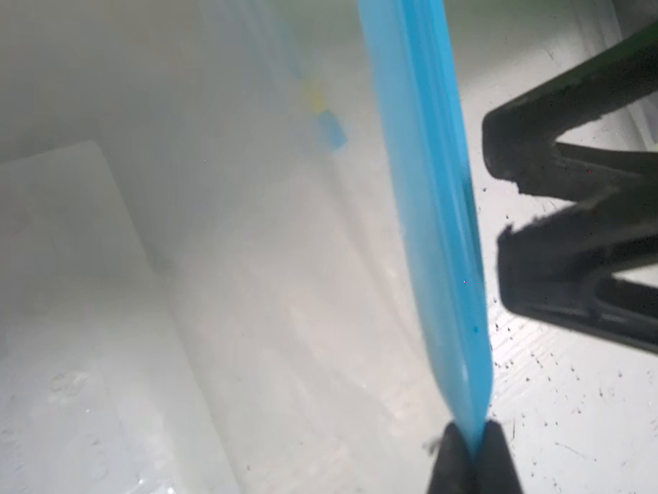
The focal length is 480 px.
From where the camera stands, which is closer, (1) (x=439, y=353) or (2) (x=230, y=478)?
(1) (x=439, y=353)

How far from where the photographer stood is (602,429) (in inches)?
8.97

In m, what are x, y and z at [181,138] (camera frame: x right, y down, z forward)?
(-0.051, -0.039, 0.198)

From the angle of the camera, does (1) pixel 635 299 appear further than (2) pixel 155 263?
No

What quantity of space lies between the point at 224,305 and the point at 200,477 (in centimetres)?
5.8

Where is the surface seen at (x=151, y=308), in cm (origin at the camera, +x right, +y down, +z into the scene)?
(-5.8, 1.8, 20.3)

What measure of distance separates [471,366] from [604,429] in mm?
192

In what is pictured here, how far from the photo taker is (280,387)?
0.21m

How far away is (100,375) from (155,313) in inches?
0.95

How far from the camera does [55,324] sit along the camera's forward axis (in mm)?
201

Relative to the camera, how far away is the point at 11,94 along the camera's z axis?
0.19 m

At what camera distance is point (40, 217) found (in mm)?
197

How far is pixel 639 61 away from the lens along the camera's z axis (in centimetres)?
7.3

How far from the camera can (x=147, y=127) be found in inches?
7.74

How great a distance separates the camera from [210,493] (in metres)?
0.21

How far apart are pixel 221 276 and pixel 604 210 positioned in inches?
6.32

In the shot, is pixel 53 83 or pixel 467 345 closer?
pixel 467 345

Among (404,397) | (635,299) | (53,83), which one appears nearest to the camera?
(635,299)

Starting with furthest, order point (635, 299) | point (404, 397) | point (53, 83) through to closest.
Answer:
point (404, 397) > point (53, 83) > point (635, 299)

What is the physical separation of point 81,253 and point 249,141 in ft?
0.21

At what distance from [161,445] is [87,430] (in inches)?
0.92

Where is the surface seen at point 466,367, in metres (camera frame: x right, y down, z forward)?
(0.024, 0.020, 0.085)

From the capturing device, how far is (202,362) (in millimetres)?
206
